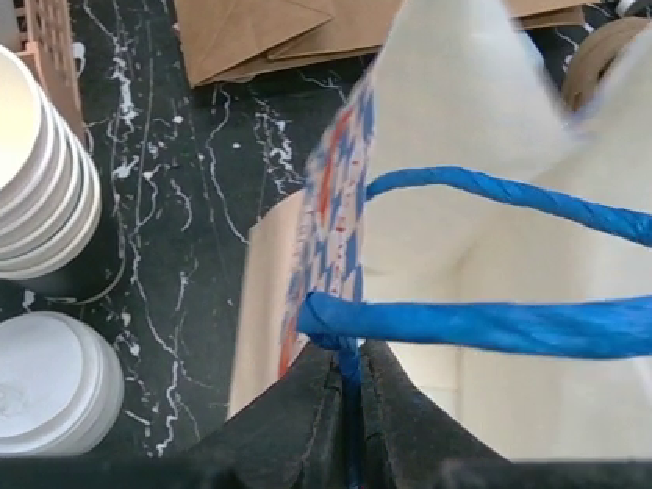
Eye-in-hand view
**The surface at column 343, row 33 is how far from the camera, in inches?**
19.3 in.

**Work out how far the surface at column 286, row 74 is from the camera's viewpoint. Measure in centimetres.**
52.5 cm.

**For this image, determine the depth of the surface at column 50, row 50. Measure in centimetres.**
47.3 cm.

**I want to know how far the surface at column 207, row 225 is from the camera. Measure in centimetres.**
48.2 cm.

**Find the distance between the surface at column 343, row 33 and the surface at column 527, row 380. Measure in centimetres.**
30.8 cm.

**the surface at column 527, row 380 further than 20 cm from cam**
Yep.

